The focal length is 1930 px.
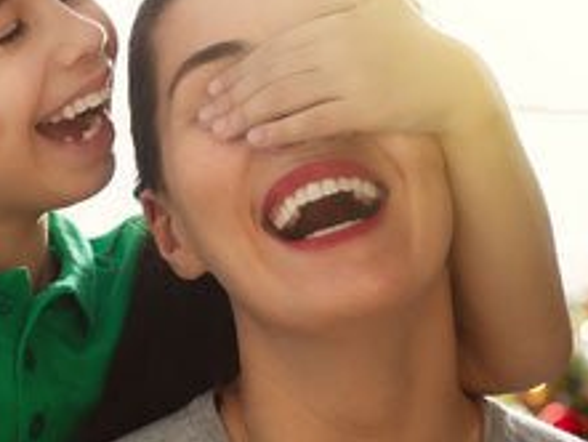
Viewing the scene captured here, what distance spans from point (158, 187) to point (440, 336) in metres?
0.24

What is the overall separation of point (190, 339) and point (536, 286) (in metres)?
0.33

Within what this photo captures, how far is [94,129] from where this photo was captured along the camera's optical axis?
5.58 feet

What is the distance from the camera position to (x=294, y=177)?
4.40 feet

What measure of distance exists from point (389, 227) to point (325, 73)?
125mm

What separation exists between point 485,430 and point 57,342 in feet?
1.33

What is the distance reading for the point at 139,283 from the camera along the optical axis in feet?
5.70

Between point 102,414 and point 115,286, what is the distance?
0.54 ft

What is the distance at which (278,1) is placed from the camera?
1386mm

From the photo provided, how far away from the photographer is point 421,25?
139 cm

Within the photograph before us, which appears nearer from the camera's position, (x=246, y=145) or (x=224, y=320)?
(x=246, y=145)

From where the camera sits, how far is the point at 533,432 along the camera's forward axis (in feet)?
4.85

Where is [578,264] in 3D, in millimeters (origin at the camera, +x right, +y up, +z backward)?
(636, -100, -4419)

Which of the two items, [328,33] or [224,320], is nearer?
[328,33]

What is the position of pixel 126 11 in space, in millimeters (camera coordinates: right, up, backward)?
(-365, 456, -4224)

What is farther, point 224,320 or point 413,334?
point 224,320

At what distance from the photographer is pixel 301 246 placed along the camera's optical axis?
1.33m

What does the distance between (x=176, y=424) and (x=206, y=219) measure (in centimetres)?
15

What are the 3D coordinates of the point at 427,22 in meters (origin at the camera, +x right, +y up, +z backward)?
(0.10, 0.14, -1.44)

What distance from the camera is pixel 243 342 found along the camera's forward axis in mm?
1423

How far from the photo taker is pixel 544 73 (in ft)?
14.7
